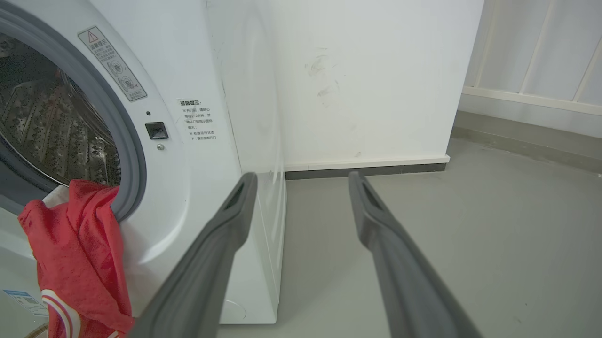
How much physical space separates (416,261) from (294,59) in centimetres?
83.3

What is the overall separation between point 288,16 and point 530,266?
3.326ft

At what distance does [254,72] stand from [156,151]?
0.697 ft

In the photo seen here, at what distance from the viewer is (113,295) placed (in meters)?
0.365

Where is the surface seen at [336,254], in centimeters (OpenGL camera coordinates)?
(10.8, -26.2, -68.7)

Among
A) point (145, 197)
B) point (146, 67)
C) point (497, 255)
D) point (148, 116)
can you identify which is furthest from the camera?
point (497, 255)

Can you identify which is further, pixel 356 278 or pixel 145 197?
pixel 356 278

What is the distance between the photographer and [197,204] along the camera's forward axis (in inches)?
12.84

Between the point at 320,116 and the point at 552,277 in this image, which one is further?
the point at 320,116

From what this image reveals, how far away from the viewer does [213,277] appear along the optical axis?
67 mm

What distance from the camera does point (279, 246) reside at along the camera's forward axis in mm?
639

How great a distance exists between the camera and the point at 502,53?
114.1 centimetres

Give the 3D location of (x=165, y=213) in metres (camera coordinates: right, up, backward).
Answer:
(-0.213, -0.075, -0.363)

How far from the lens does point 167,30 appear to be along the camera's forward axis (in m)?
0.217

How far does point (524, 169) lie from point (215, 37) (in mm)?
1312

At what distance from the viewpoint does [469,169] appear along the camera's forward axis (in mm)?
1010

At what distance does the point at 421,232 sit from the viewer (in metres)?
0.733

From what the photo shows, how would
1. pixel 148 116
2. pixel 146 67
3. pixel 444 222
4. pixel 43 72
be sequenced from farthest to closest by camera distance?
pixel 444 222 → pixel 43 72 → pixel 148 116 → pixel 146 67

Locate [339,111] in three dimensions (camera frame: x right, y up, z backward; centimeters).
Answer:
(15.0, 20.8, -88.3)

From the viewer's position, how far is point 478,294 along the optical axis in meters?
0.549

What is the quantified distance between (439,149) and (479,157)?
311mm

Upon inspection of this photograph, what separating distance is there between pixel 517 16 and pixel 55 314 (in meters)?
1.821

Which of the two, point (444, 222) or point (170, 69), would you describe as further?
point (444, 222)
